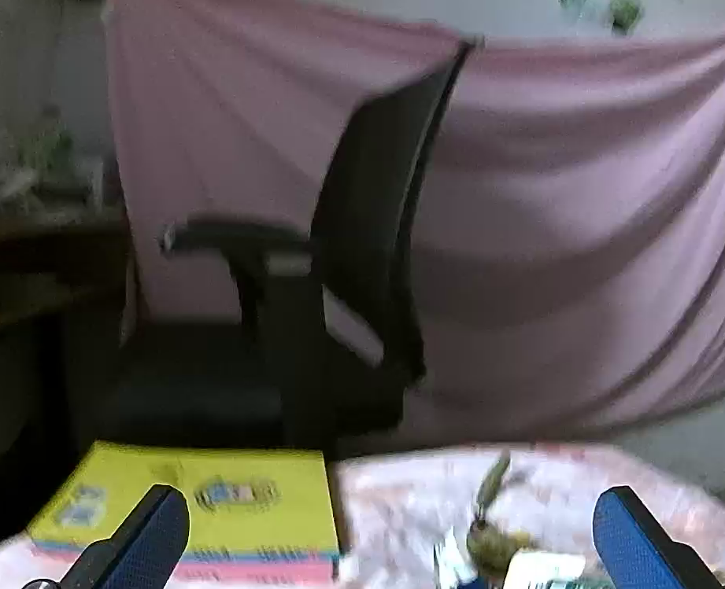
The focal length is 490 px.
Prompt: How far back from the lens is point (696,161)? Measure in inches. Answer in a sentence.
Response: It's about 39.4 inches away.

Prompt: Compute the depth of point (518,186) in camera coordinates. Measure in inches. Tell me briefly.
Response: Close to 40.5 inches.

Prompt: I'm trying to tell which is farther from the camera, point (79,5) or point (153,384). Answer in a sentence.
Response: Point (79,5), it's more distant.

Prompt: How much distance lies between point (696,161) and point (518,186), point to point? Measure in inches. Tell me briefly.
Response: Best guess: 20.5 inches.

Prompt: How far away from the viewer does point (721,77) sit? Measure in inches. Answer in a sentence.
Response: Its depth is about 38.6 inches.

Prompt: Estimate the camera's range to point (493,355). Measure in inches. Tell me briefly.
Response: Somewhere near 42.0 inches.

